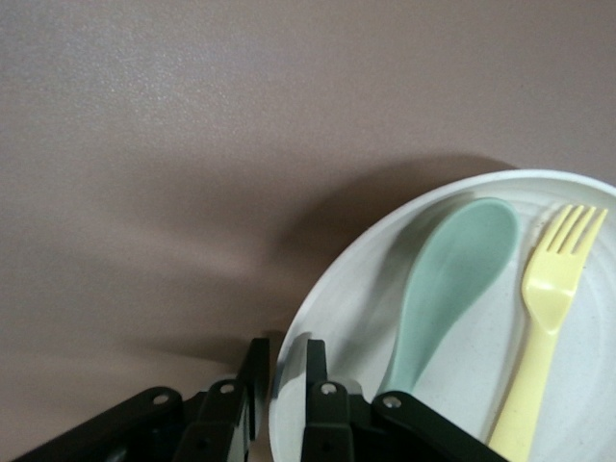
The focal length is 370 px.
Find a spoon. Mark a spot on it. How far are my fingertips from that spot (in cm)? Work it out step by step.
Where the fingertips would meet: pixel (287, 376), depth ≈ 16.4 cm
Spoon: pixel (452, 279), depth ≈ 16.2 cm
Forward = object depth − fingertip depth = 16.2 − 16.4 = -0.2 cm
Right of the fingertips ≈ 7.2 cm
Down from the fingertips ≈ -4.3 cm
Distance = √(forward² + right² + down²) = √((-0.2)² + 7.2² + (-4.3)²) = 8.4 cm
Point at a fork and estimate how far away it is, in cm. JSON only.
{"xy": [549, 308], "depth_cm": 17.4}
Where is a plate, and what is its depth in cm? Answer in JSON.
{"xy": [356, 298], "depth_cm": 16.9}
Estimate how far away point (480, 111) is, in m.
0.159
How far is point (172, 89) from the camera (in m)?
0.139
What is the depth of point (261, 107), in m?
0.145
